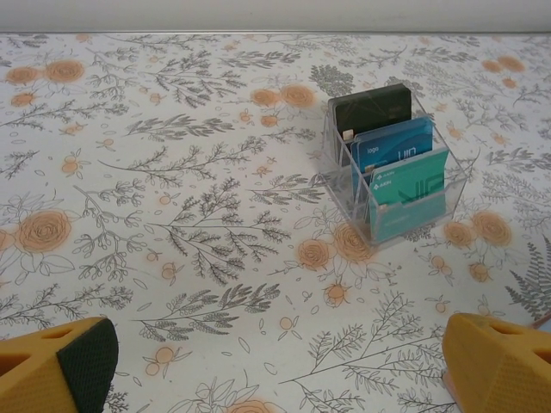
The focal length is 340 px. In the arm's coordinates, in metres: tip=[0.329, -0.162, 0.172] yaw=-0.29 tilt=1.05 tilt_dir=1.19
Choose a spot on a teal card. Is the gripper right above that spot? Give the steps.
Teal card: pixel (406, 181)
Where the gripper would land: (244, 394)
Offset right in the picture ≈ 0.134 m
Offset up in the picture ≈ 0.162 m
Picture right, in the arm's axes = (cos(yaw), sin(yaw)) = (cos(-0.29), sin(-0.29)) = (0.958, -0.286)
Picture up, in the arm's axes = (-sin(yaw), cos(yaw)) = (0.286, 0.958)
Move = offset right × picture right + offset up × picture up = 0.134 × (0.958, -0.286) + 0.162 × (0.286, 0.958) = (0.175, 0.117) m
Target = tip + move = (0.329, -0.162) + (0.175, 0.117) = (0.504, -0.045) m
Length of the move = √(0.175² + 0.117²) = 0.211 m
Lined up (within 0.02 m)? 0.211 ≥ 0.02, so no
